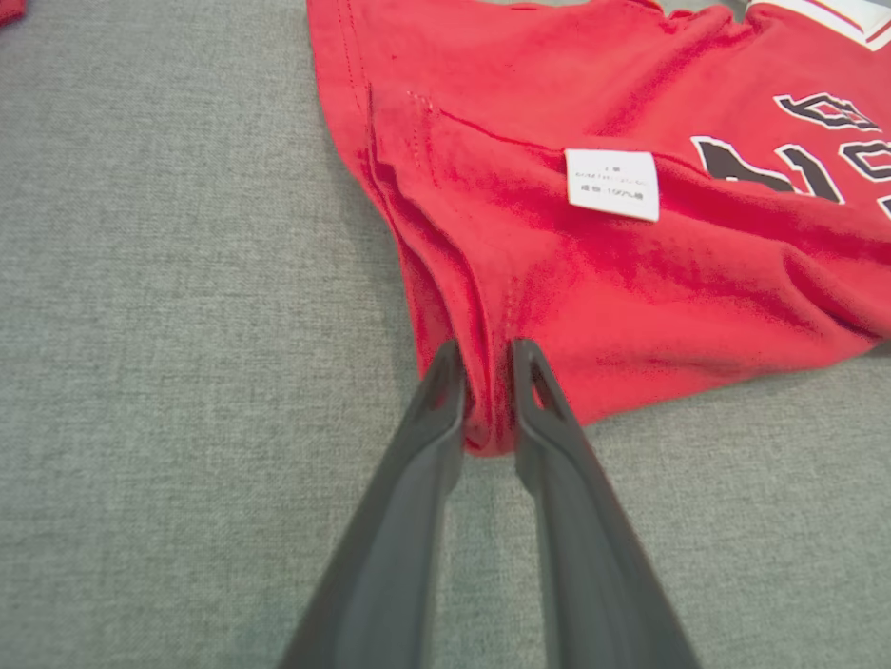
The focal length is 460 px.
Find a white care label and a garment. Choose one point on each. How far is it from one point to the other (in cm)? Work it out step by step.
White care label: pixel (611, 177), depth ≈ 14.4 cm
Garment: pixel (836, 241), depth ≈ 17.4 cm
Difference in the image plane ≈ 9.7 cm
Depth difference = 17.4 - 14.4 = 3.0 cm
Total distance = √(difference in the image plane² + depth difference²) = √(9.7² + 3.0²) = 10.2 cm
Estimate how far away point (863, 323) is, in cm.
16.9
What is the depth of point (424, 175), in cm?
14.7
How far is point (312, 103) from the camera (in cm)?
17.2
